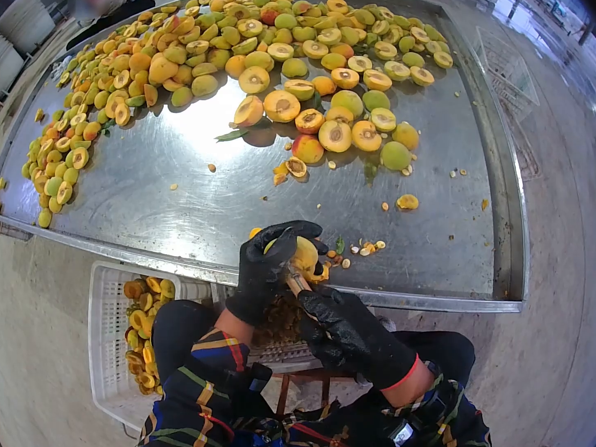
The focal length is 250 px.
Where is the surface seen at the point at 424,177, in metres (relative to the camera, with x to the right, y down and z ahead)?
(0.253, -0.093, 0.450)

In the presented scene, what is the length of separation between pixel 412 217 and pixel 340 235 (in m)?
0.14

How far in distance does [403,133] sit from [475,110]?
29.3 cm

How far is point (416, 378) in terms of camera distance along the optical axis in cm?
21.5

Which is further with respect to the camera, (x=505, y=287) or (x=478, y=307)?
(x=505, y=287)

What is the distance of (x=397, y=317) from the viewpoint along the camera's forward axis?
2.431 feet

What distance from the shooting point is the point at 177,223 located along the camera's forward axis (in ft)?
1.48

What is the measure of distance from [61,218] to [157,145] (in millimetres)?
388

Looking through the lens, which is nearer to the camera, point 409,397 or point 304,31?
point 409,397

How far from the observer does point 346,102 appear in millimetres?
460

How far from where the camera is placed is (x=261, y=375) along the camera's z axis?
0.31 m

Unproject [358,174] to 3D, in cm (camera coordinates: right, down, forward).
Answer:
(11.4, -9.3, 45.9)

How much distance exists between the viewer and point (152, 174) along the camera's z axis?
48.6 centimetres

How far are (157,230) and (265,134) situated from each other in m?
0.30

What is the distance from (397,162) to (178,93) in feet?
1.78

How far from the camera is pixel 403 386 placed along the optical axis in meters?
0.21

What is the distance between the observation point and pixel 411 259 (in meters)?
0.41

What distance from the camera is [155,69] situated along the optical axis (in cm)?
46.2

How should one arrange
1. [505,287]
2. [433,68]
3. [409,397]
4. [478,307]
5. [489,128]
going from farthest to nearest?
[433,68]
[489,128]
[505,287]
[478,307]
[409,397]

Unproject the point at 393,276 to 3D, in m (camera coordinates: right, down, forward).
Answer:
(0.166, 0.090, 0.408)

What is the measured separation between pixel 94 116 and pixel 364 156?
2.811 feet

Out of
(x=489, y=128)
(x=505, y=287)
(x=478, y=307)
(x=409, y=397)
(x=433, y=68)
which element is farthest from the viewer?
(x=433, y=68)

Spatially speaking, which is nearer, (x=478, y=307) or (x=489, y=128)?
(x=478, y=307)
